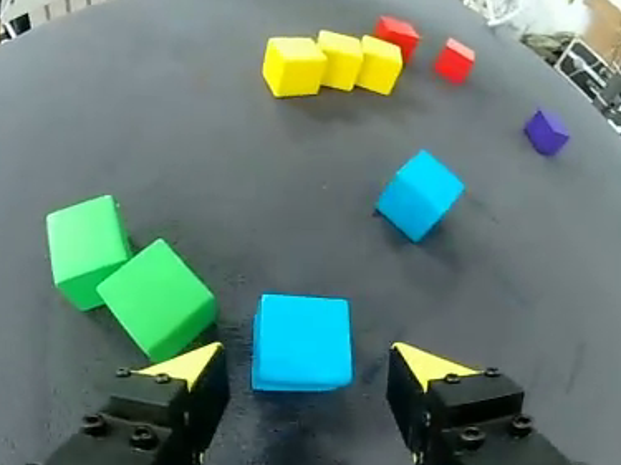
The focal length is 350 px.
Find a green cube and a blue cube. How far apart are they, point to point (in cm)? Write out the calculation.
Green cube: at (161, 302), depth: about 10.3 cm
Blue cube: at (426, 189), depth: about 16.3 cm
Gap in the image plane: about 11.1 cm
Depth gap = 16.3 - 10.3 = 6.0 cm
Total distance = sqrt(gap in the image plane^2 + depth gap^2) = sqrt(11.1^2 + 6.0^2) = 12.6 cm
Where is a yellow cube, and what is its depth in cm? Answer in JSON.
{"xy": [293, 70], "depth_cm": 20.3}
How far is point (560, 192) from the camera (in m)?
0.26
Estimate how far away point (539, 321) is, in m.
0.17
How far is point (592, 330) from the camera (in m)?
0.18
